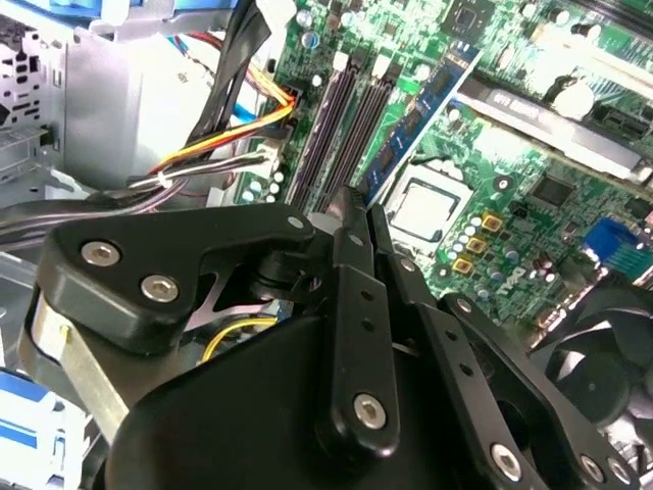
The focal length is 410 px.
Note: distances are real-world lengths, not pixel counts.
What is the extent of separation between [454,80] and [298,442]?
130 mm

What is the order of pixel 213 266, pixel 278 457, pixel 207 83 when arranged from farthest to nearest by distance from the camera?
pixel 207 83 > pixel 213 266 > pixel 278 457

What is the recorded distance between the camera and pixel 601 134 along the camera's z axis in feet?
0.546

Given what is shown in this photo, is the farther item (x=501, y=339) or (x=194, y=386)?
(x=501, y=339)

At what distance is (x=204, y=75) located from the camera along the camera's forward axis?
20.5 centimetres

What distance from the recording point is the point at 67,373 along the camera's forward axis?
76 millimetres

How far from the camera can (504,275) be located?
0.285 metres

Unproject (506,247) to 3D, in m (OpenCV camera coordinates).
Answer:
(0.123, 0.004, 0.273)

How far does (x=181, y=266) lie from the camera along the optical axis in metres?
0.081

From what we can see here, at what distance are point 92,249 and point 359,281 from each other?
0.058 meters

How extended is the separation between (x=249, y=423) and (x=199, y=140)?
17.8 cm

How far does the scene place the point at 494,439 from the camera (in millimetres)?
71

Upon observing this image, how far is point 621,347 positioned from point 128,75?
0.335 metres

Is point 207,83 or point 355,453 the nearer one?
point 355,453

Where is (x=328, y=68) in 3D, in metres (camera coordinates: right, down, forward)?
(0.002, -0.099, 0.232)

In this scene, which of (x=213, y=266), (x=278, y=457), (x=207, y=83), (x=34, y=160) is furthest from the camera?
(x=34, y=160)

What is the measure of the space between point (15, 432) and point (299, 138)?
21.4 centimetres

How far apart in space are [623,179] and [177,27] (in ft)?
0.627

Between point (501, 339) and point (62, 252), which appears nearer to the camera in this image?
point (62, 252)

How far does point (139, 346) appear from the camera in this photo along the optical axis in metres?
0.072

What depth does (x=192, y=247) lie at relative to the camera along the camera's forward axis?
0.088m

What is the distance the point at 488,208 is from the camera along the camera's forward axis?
0.858ft

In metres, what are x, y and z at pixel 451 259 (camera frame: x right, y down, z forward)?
(0.088, 0.013, 0.283)
